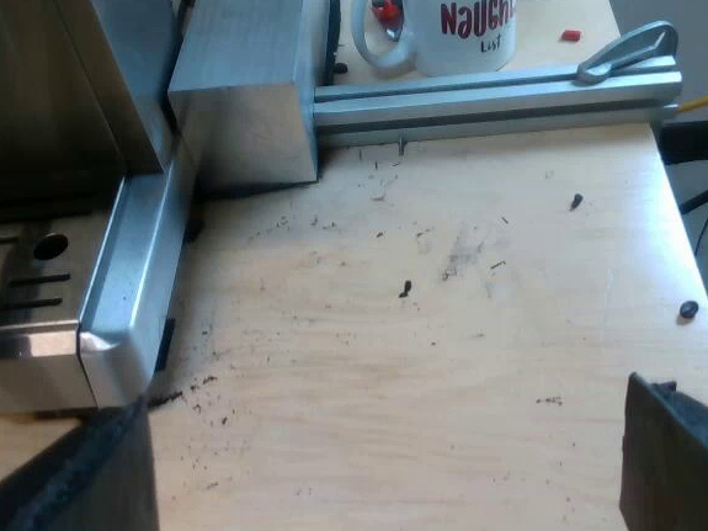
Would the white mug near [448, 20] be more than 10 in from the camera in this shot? yes
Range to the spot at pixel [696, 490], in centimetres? about 8.5 cm
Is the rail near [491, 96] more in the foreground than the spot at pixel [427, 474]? no
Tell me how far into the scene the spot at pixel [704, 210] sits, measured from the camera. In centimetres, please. about 154.7 cm
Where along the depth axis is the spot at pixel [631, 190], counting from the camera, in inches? about 17.9 in
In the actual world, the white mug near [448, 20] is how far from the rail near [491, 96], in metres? about 0.066 m
